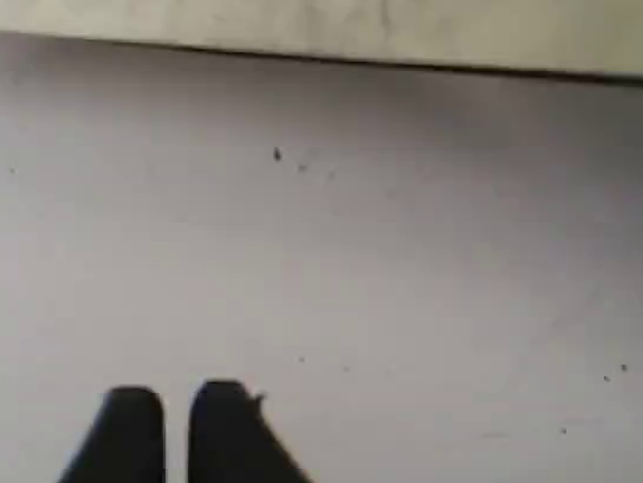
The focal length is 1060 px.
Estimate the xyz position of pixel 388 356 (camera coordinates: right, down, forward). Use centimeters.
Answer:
(1.4, 2.4, 22.9)

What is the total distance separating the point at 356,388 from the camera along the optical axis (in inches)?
8.93

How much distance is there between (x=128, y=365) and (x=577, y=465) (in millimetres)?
96

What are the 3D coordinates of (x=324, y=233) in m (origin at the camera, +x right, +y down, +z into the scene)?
(0.001, -0.002, 0.230)

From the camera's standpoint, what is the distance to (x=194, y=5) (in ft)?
0.550

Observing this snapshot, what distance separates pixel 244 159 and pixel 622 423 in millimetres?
97

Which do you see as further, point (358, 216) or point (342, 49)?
point (358, 216)

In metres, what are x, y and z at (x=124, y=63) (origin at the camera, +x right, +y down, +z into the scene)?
(-0.042, -0.038, 0.224)

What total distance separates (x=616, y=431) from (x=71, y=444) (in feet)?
0.374

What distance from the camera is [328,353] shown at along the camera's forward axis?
22.7 cm

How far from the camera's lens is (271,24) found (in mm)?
173

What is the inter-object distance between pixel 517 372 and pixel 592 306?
0.074 feet

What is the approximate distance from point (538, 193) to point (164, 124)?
83 mm

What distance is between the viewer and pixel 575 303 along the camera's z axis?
0.240m

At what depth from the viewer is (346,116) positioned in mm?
235

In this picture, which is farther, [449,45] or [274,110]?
[274,110]

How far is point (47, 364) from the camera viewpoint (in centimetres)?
21.3

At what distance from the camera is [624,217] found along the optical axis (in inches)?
9.68

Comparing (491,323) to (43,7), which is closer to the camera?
(43,7)

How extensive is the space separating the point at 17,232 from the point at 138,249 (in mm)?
26

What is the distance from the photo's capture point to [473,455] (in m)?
0.230
